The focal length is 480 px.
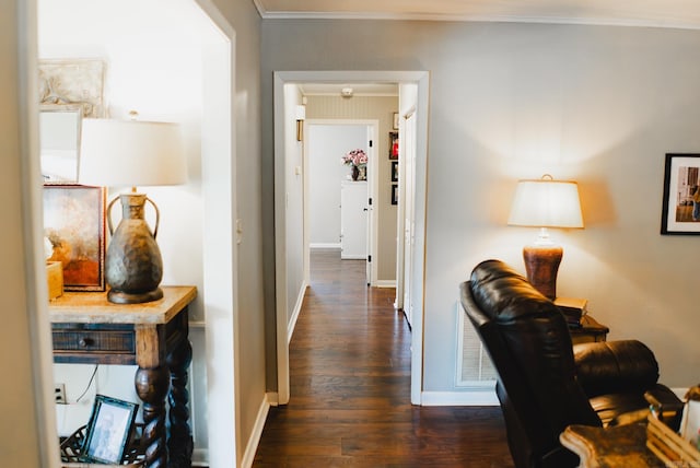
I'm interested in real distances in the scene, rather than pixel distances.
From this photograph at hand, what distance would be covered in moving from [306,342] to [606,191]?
259 cm

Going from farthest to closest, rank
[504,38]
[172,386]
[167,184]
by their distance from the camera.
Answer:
1. [504,38]
2. [172,386]
3. [167,184]

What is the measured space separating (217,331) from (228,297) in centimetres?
16

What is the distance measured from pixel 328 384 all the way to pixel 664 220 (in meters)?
2.45

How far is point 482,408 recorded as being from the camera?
9.96ft

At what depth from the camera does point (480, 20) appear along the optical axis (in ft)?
9.34

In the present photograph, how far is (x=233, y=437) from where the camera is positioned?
2111 mm

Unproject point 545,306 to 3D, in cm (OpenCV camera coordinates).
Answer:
(60, 22, 145)

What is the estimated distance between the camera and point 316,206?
916 cm

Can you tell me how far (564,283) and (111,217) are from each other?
2.62 metres

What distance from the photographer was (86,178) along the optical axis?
1721mm

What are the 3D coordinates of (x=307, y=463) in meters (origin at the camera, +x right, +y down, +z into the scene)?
(-0.22, 1.17, 2.44)

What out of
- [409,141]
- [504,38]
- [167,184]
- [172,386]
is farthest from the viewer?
[409,141]

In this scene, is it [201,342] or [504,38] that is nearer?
[201,342]

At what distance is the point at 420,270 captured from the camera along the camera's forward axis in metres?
3.00

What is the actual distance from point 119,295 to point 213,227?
0.44 metres

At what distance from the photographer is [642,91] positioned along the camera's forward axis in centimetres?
294

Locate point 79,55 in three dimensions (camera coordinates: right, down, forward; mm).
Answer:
(-1172, -774, 2059)

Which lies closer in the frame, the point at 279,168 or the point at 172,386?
the point at 172,386

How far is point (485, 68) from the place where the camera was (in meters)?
2.89

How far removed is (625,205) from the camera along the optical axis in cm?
300

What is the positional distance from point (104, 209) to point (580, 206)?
2.54 m
